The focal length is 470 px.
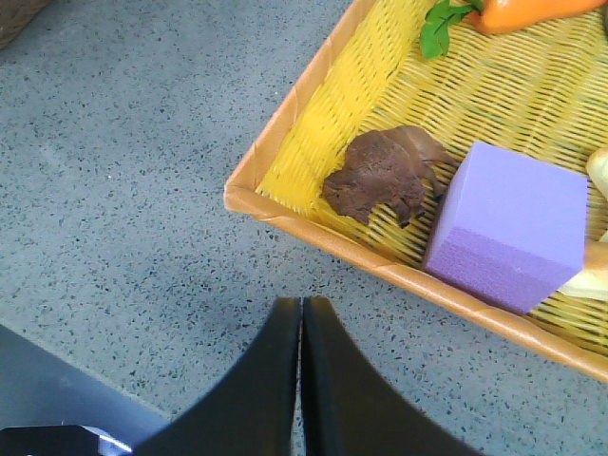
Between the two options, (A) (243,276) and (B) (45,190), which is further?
(B) (45,190)

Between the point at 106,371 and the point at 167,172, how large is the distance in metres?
0.129

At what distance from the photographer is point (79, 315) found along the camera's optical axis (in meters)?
0.272

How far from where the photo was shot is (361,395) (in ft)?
0.238

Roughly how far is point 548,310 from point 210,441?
0.844 ft

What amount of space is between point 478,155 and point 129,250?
210mm

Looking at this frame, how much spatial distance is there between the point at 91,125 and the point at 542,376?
0.324 meters

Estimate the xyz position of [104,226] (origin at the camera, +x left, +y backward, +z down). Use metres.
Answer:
(0.124, -0.296, 0.006)

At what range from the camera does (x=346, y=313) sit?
0.896ft

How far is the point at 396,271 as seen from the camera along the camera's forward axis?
203 millimetres

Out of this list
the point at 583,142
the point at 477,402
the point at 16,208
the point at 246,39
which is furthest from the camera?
the point at 246,39

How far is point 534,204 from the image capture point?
0.761ft

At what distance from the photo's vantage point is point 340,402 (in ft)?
0.230

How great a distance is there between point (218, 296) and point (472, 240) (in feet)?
0.479

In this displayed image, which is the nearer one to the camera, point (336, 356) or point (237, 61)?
point (336, 356)

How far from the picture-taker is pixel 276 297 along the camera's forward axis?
0.908ft

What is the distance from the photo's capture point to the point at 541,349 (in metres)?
0.200

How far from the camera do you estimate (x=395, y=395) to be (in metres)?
0.074

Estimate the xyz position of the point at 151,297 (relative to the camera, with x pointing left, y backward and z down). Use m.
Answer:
(0.088, -0.277, 0.048)

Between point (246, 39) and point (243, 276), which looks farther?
point (246, 39)

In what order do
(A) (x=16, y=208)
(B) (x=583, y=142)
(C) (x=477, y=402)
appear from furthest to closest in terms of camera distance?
(B) (x=583, y=142) > (A) (x=16, y=208) > (C) (x=477, y=402)

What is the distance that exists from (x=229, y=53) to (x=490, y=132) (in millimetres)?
199

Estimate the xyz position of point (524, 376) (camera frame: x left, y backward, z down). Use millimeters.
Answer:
(-124, -261, 88)
